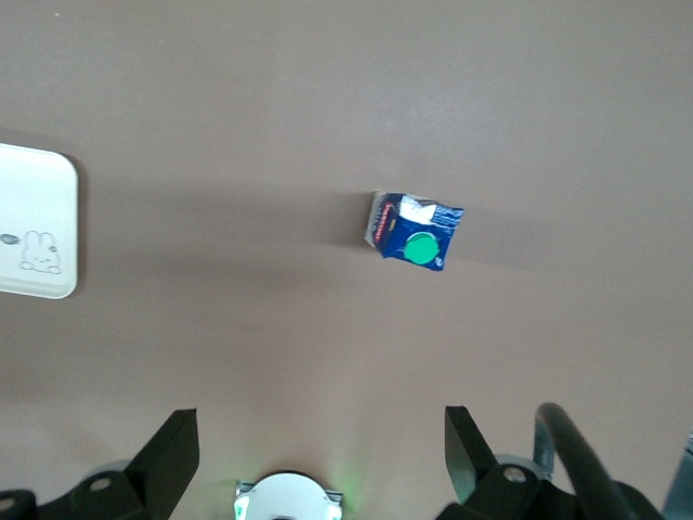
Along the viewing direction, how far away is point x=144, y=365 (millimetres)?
Depth: 675 millimetres.

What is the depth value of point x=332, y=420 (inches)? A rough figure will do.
Approximately 28 inches.

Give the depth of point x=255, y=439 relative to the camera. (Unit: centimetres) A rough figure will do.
71 centimetres from the camera.

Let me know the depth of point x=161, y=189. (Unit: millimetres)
About 602 millimetres.

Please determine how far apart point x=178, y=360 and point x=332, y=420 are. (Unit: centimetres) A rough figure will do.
approx 27 centimetres

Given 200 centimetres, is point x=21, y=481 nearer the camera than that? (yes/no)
Yes

